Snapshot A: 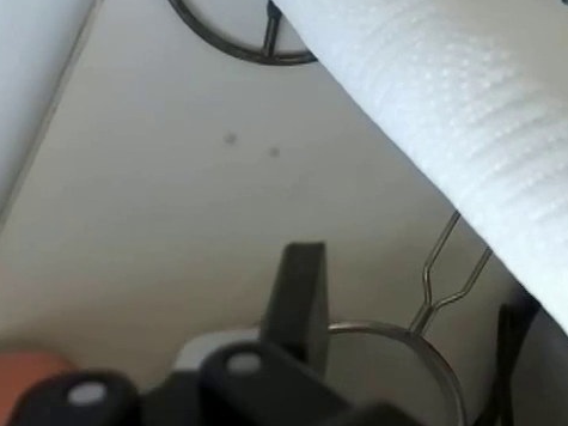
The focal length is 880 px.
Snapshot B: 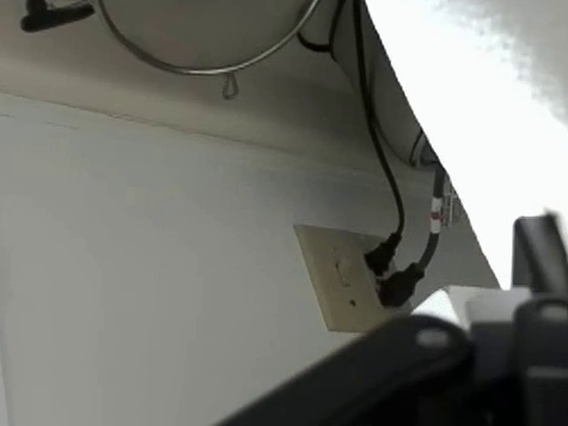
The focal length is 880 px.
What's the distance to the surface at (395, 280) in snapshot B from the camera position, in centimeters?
83.0 centimetres
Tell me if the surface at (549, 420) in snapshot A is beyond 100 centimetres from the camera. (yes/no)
no
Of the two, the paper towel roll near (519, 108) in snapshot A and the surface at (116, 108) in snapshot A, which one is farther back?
the surface at (116, 108) in snapshot A
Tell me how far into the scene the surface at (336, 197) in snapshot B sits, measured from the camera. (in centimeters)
88.4 centimetres
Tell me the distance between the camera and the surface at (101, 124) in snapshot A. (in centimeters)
40.1 centimetres
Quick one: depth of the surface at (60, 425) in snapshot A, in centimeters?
10.6 centimetres
